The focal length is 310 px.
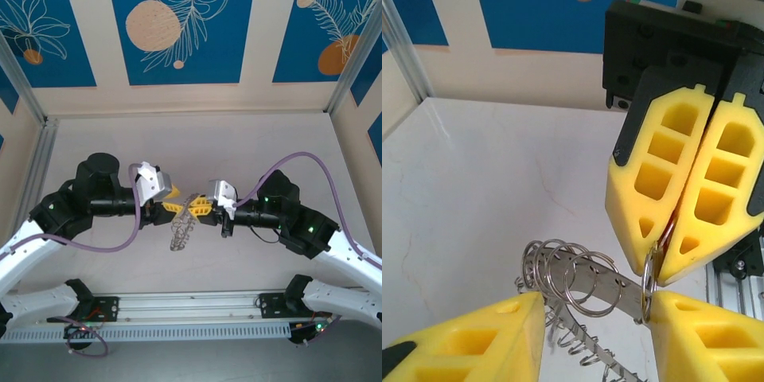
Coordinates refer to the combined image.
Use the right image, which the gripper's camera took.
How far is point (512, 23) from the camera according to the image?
68.5cm

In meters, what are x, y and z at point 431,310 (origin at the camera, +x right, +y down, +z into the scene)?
(-0.203, 0.171, 0.458)

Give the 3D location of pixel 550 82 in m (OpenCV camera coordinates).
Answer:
(-0.055, -0.265, 0.767)

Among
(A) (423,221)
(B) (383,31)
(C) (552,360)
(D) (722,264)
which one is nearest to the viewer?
(C) (552,360)

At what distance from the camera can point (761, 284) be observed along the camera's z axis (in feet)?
1.419

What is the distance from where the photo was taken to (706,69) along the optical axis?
0.110 metres

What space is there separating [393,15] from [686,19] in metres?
0.835

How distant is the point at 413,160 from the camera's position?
2.261 ft

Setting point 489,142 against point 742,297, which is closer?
point 742,297

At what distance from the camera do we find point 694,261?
0.097 m

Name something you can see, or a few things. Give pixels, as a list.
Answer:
- flat grey metal keyring [604, 289]

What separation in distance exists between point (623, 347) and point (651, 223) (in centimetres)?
35.5

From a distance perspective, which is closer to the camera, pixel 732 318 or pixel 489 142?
pixel 732 318

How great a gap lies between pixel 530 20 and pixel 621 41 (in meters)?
0.633

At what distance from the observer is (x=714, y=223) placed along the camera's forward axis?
0.105m

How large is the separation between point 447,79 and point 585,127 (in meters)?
0.408

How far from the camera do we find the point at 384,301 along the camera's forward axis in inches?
18.68

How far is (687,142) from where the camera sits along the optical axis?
0.102 metres
